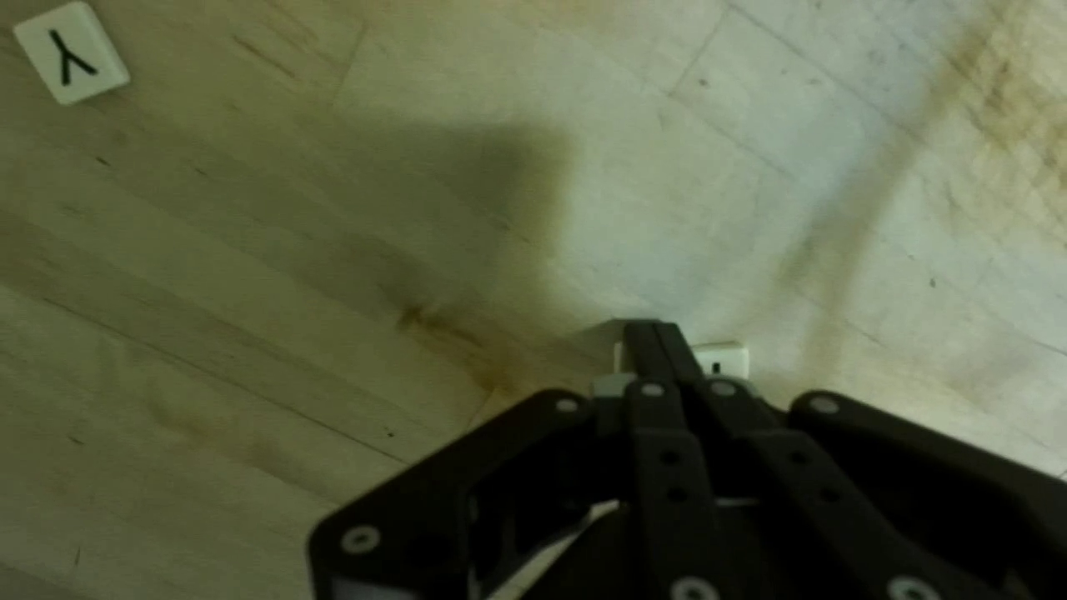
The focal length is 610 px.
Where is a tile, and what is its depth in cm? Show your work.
Pixel: (61, 36)
Opposite edges: (38, 73), (106, 35)
Size in pixels = sqrt((106 - 38)^2 + (73 - 35)^2) = 78 px
True size: about 1.9 cm
Distance = focal length * true size / size in pixels = 610 * 1.9 / 78 = 14.9 cm
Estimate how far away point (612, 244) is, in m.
0.163
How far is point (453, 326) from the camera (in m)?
0.175
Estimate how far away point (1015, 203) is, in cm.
15.4
